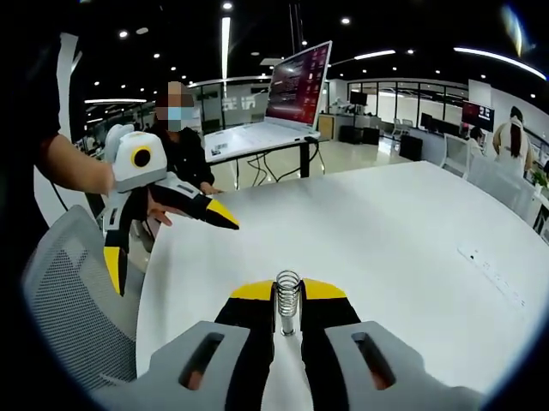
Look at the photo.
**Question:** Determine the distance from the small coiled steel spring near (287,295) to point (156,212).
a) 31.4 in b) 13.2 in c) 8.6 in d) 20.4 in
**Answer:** c

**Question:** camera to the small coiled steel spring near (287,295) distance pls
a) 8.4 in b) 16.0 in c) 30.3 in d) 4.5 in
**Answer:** d

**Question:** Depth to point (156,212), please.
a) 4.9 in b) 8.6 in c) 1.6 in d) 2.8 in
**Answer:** b

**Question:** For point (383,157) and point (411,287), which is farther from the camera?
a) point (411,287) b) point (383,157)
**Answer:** b

